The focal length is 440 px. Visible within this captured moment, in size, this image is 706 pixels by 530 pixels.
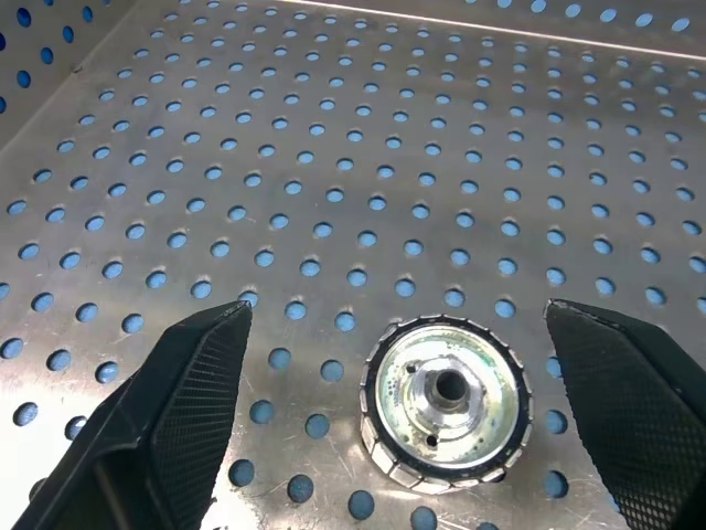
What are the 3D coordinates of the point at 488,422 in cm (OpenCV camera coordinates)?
(3.6, 4.1, 11.2)

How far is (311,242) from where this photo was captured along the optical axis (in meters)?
0.17

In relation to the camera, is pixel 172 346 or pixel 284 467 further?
pixel 284 467

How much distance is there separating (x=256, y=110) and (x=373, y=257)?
0.10m

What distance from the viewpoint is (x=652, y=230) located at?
0.18 meters

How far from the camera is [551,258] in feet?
0.55

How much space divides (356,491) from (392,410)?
0.096 ft

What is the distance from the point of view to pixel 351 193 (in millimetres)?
182

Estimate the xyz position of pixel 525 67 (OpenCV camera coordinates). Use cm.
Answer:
(9.5, -10.4, 23.0)

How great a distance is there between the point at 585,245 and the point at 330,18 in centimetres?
19.1

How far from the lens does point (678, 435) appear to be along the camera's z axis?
0.205 ft

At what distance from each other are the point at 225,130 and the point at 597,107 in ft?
0.60

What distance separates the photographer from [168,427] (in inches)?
2.46

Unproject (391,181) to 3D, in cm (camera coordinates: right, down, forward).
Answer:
(1.9, -3.5, 18.7)

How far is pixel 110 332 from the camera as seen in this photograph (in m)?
0.15

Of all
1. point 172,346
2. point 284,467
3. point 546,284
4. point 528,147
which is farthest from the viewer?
point 528,147

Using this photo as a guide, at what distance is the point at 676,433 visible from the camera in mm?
63

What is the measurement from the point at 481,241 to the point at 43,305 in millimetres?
163

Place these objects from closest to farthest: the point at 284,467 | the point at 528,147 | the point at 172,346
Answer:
the point at 172,346
the point at 284,467
the point at 528,147

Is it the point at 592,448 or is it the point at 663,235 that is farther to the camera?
the point at 663,235

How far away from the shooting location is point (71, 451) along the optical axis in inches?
2.28

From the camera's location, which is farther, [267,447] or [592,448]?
[267,447]

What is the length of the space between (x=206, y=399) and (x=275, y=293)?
84 millimetres
